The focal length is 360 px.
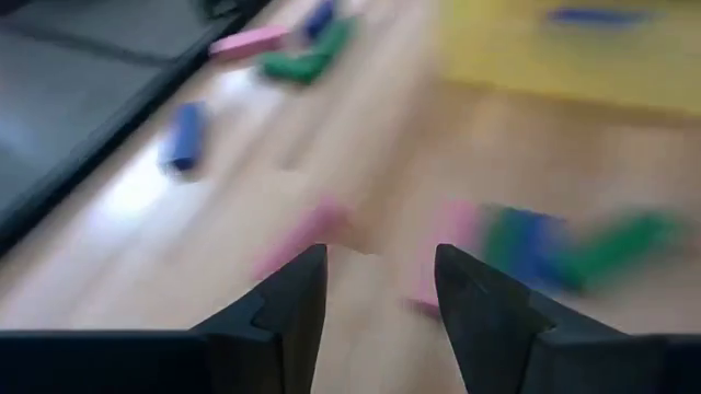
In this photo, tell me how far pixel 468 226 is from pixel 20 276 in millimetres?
345

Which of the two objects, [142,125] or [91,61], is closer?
[142,125]

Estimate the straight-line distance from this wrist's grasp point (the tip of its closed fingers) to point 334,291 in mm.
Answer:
134

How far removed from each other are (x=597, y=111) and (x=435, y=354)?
243mm

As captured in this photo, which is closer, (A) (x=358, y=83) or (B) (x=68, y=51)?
(A) (x=358, y=83)

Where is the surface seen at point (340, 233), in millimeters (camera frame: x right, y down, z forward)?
(-9, 24, 260)

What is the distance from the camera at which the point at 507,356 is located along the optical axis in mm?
68

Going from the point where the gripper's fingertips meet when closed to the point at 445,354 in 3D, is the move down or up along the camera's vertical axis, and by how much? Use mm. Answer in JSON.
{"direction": "down", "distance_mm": 70}

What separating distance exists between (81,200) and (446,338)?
328 millimetres

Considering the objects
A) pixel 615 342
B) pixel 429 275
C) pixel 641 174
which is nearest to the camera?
pixel 615 342

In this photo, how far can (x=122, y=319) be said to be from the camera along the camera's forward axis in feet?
0.801

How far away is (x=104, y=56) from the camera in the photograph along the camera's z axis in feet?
7.393

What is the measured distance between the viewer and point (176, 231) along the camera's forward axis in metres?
0.282

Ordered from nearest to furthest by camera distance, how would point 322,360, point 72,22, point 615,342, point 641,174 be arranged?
1. point 615,342
2. point 322,360
3. point 641,174
4. point 72,22

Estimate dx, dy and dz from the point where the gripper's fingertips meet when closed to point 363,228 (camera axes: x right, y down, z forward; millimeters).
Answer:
(-3, 1, 151)

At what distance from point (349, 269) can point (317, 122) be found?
15.5cm

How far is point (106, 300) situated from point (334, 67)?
0.295m

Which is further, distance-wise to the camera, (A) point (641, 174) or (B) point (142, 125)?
(B) point (142, 125)

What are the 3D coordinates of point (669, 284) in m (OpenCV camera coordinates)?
(0.189, 0.050, 0.209)

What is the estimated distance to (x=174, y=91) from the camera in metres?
0.389

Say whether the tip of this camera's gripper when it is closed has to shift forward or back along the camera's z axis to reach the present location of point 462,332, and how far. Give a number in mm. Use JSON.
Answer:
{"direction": "back", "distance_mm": 22}

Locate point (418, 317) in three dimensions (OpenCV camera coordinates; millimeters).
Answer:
(41, 72, 218)

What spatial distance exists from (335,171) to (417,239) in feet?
0.299

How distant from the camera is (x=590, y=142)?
0.908 ft

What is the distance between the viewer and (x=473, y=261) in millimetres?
94

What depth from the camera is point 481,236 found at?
0.754 feet

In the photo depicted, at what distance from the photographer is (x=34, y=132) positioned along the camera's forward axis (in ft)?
6.140
